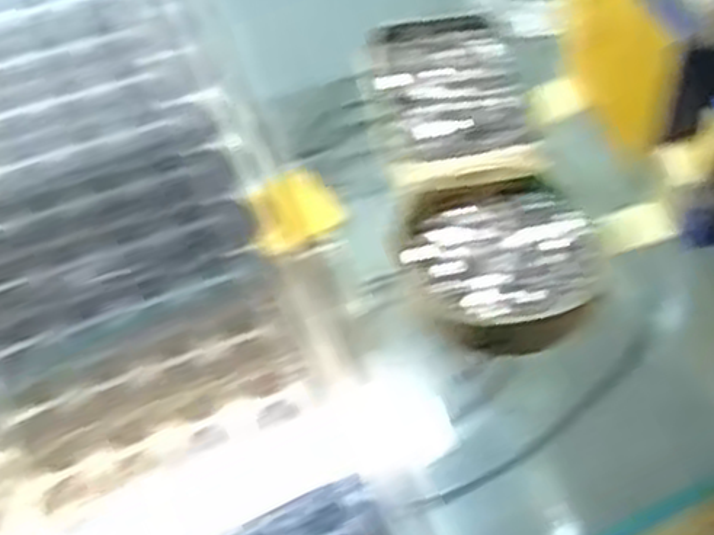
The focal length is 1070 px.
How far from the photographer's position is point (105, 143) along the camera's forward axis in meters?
0.489

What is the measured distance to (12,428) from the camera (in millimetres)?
398

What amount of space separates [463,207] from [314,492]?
13.5 cm

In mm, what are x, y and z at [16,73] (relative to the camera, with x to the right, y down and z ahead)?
(-144, -81, 517)

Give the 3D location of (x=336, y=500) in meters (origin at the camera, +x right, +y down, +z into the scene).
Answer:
(-0.007, 0.082, 0.373)

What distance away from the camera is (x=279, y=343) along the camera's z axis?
0.411 meters

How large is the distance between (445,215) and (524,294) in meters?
0.051

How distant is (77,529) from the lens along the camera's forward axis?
37.1 cm

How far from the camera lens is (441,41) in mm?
498

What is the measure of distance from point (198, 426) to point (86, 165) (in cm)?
14.3

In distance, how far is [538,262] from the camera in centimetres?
41.6

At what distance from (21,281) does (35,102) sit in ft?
0.329

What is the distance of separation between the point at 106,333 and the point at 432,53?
19.1 centimetres

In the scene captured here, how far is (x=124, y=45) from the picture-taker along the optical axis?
0.524 meters

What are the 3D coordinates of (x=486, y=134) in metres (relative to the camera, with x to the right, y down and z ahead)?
(0.056, -0.056, 0.464)

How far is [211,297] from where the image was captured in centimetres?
42.5

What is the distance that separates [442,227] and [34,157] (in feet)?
0.575

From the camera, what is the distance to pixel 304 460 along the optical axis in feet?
1.257
